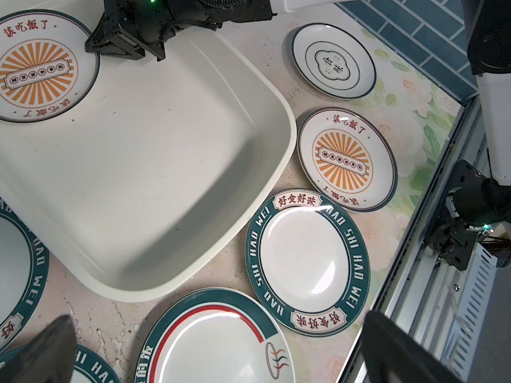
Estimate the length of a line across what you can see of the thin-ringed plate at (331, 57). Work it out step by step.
Actual size ≈ 18.5 cm
Edges: (295, 34), (372, 88)
Size in the image = √((372 - 295)² + (88 - 34)²) = 94 px
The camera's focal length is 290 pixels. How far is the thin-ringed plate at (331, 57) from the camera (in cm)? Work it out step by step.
Distance from the camera = focal length × actual size / size in the image = 290 × 18.5 / 94 = 57.1 cm
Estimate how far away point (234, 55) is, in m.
0.42
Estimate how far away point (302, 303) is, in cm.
39.1
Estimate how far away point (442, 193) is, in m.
0.52
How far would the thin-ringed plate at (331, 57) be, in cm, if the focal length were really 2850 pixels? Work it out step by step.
Distance from the camera = focal length × actual size / size in the image = 2850 × 18.5 / 94 = 560.9 cm
